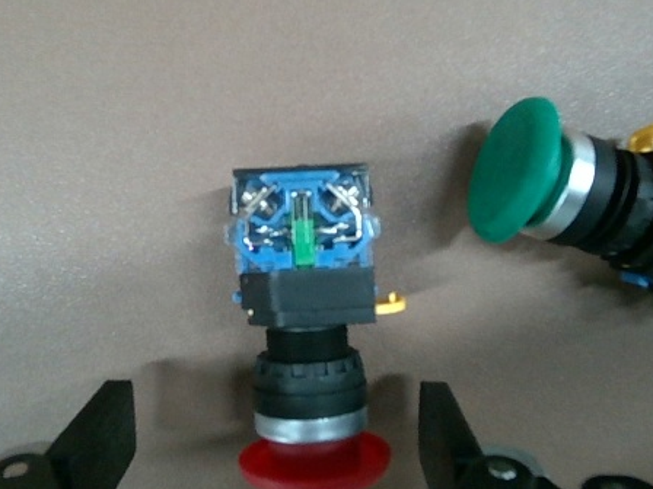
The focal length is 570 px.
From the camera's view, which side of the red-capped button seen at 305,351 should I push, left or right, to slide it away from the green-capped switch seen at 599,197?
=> Right.
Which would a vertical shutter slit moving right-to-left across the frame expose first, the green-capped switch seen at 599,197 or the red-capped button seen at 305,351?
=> The green-capped switch.
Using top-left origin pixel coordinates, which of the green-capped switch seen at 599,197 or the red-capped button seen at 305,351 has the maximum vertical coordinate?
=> The red-capped button.
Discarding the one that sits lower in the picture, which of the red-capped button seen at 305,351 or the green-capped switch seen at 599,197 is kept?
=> The green-capped switch.
